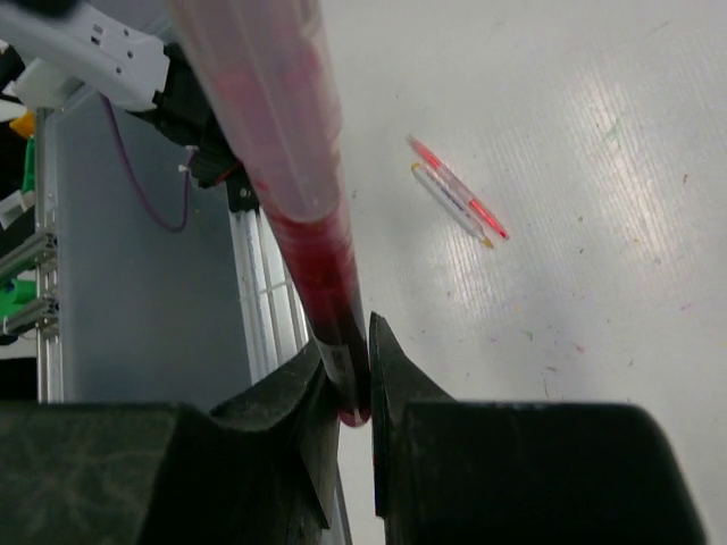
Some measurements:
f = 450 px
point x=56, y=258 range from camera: 80 centimetres.
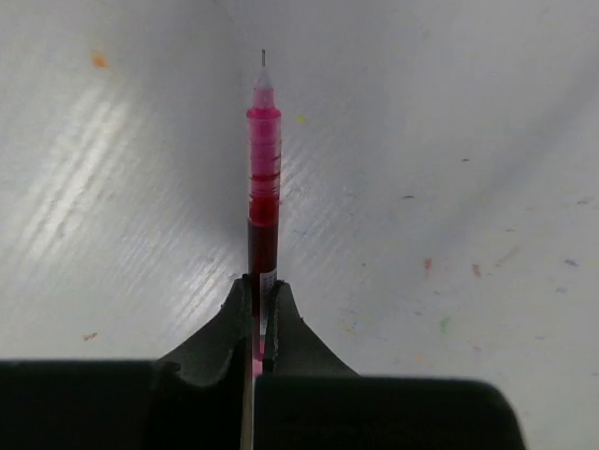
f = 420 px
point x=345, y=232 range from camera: 17 centimetres.
